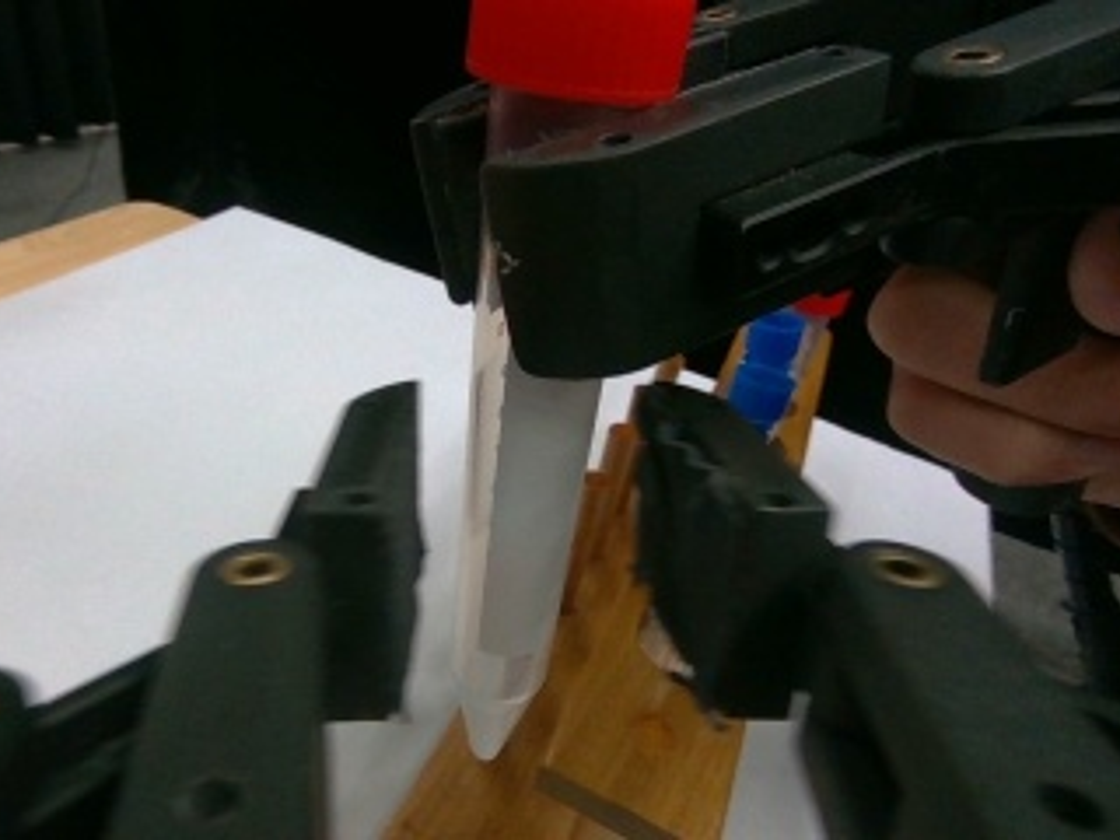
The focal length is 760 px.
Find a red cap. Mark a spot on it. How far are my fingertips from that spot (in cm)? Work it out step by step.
Where the fingertips would meet: at (526, 471), depth ≈ 11.4 cm
Red cap: at (582, 50), depth ≈ 7.3 cm
Ahead = object depth - fingertip depth = 7.3 - 11.4 = -4.1 cm
Right of the fingertips ≈ 0.2 cm
Down from the fingertips ≈ -4.3 cm
Distance = √(ahead² + right² + down²) = √((-4.1)² + 0.2² + (-4.3)²) = 5.9 cm
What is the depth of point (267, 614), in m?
0.064
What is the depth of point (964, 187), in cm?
7.8
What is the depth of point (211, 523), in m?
0.300
